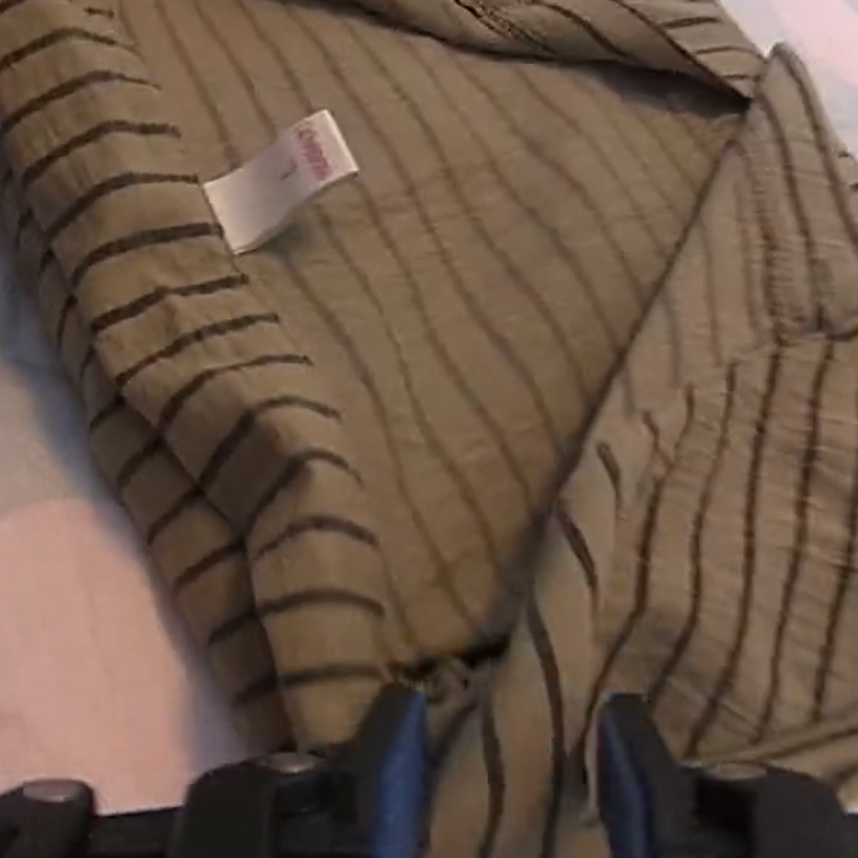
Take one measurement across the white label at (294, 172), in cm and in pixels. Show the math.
Real size ≈ 2.9 cm
Edges: (219, 222), (344, 140)
Apparent size = √((344 − 219)² + (222 − 140)²) = 149 px
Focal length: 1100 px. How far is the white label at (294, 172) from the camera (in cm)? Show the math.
Depth = focal length × real size / apparent size = 1100 × 2.9 / 149 = 21.4 cm
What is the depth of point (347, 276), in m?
0.208
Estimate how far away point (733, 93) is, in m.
0.267
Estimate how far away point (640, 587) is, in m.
0.195
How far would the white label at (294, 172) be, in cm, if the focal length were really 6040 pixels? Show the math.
Depth = focal length × real size / apparent size = 6040 × 2.9 / 149 = 117.6 cm
